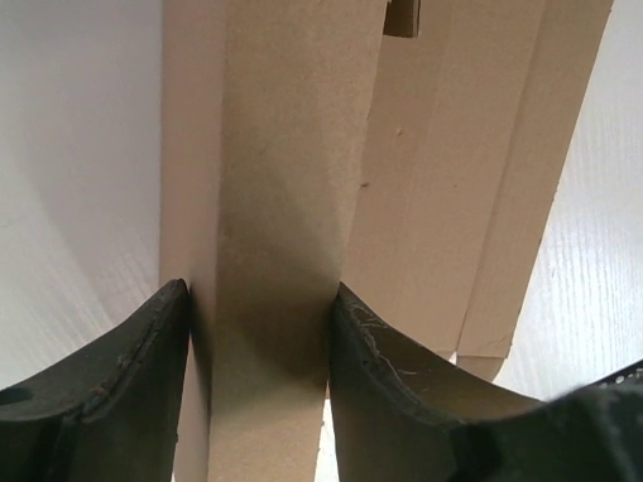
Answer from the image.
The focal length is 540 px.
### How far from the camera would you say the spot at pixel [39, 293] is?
232 mm.

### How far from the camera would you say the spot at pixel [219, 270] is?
111 mm.

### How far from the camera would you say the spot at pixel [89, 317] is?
245 mm.

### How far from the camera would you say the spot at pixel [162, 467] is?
101 mm.

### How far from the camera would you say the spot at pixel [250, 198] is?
106 mm.

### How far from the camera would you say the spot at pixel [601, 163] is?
303 mm.

